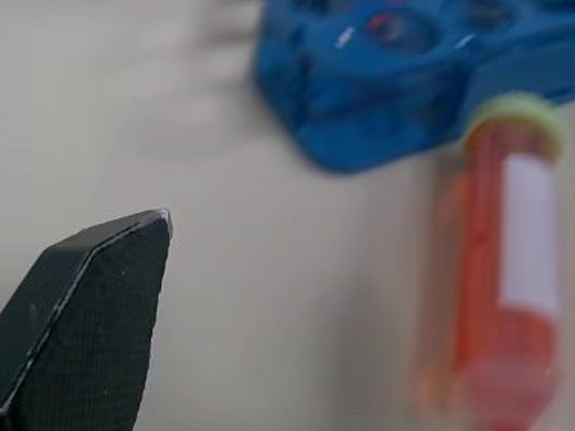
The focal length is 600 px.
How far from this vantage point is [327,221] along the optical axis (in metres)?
0.20

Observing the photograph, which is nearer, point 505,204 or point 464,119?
point 505,204

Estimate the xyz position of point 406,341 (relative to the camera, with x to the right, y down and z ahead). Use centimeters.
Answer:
(3.4, 3.6, 17.2)

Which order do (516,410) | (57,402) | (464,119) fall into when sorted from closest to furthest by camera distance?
1. (57,402)
2. (516,410)
3. (464,119)

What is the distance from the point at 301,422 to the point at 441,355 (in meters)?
0.04

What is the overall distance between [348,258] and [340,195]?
28 mm

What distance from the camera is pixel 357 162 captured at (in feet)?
0.72

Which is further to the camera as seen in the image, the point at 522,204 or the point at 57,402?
the point at 522,204

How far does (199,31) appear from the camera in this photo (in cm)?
27.5

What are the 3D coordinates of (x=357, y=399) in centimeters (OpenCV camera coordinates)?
(1.8, 4.8, 15.9)

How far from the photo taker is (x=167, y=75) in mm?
252

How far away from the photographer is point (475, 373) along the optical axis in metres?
0.15

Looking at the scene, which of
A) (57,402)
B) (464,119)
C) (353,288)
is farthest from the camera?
(464,119)

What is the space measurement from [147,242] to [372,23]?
0.486 feet

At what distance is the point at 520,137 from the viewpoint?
0.636 ft

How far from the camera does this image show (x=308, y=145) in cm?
22.2

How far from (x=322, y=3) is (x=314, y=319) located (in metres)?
0.12

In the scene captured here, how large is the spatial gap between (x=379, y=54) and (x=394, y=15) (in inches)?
1.15

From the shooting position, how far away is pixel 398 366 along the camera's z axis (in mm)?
166

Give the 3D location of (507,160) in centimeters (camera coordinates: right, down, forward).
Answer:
(7.0, -1.8, 18.8)

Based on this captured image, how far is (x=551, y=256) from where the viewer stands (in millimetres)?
162

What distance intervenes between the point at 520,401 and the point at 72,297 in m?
0.12

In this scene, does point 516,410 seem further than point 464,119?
No
